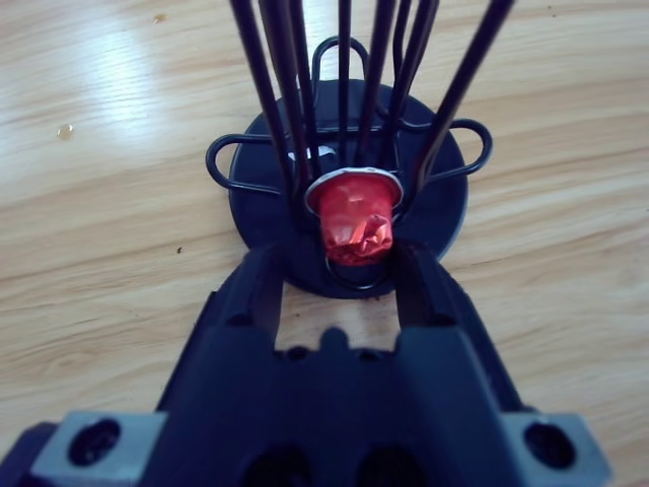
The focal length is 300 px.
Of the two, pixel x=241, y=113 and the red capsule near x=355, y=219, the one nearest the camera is the red capsule near x=355, y=219.
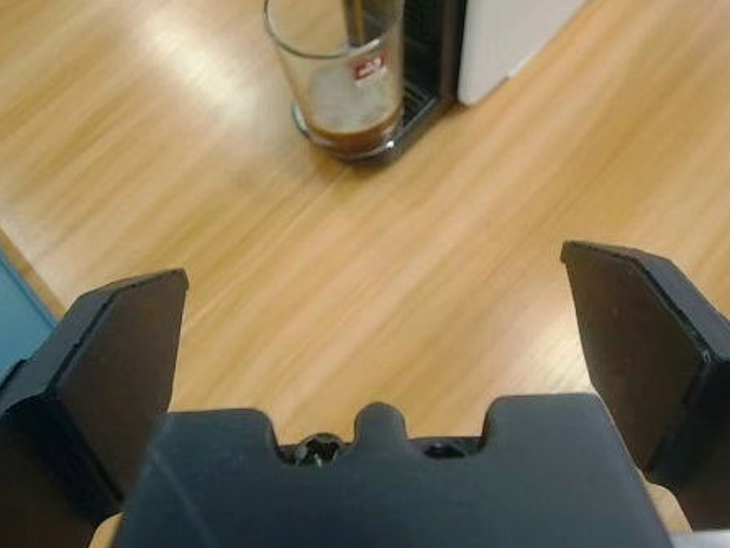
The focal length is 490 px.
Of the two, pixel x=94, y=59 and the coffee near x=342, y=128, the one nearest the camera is the coffee near x=342, y=128.
